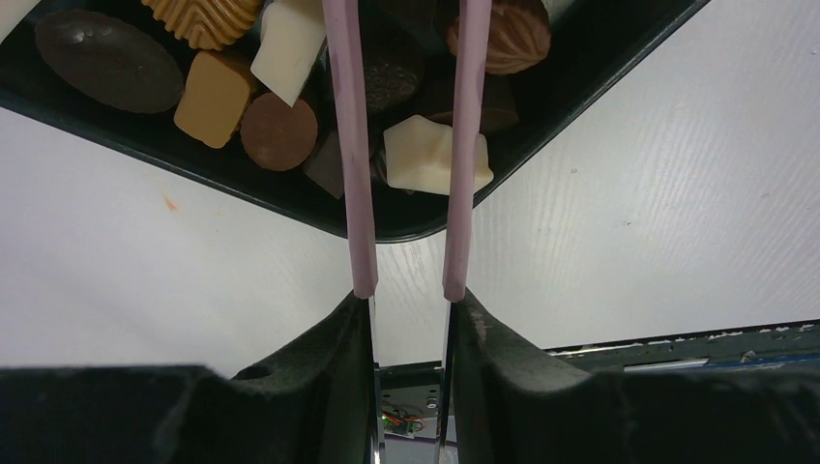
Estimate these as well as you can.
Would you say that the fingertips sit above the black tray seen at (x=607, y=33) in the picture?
no
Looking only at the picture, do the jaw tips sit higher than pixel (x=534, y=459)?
yes
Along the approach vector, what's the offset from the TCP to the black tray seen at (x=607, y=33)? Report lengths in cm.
4.3 centimetres
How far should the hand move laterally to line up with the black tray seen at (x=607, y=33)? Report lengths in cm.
5.9 centimetres to the right
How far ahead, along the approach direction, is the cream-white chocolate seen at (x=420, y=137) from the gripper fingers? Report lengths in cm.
2.7 centimetres
